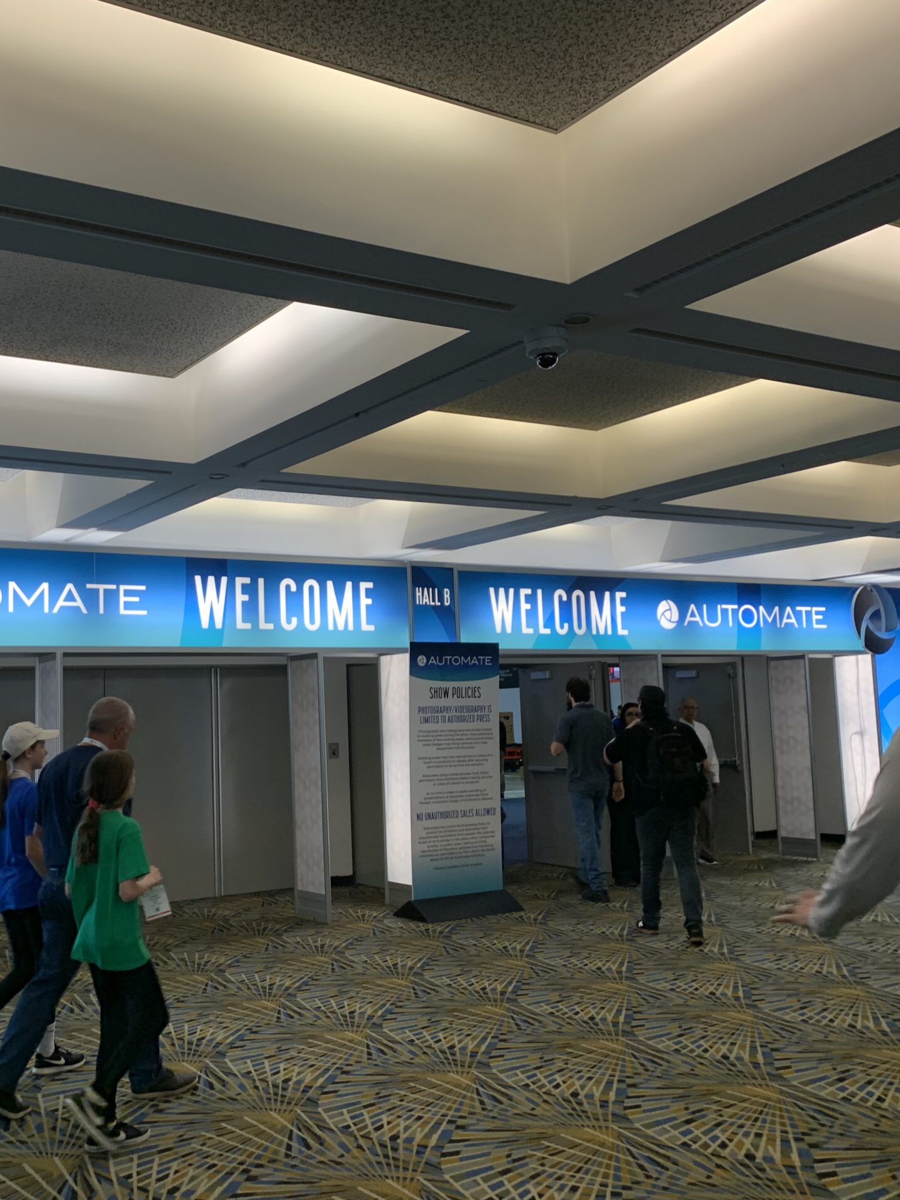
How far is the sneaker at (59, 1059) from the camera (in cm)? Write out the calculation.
Edge pixels: (32, 1065), (86, 1057)
Actual span across the view ≈ 26.1 cm
Apparent span = √((86 - 32)² + (1065 - 1057)²) = 55 px
Focal length ≈ 1200 px
Distance = focal length × actual span / apparent span = 1200 × 26.1 / 55 = 569.5 cm
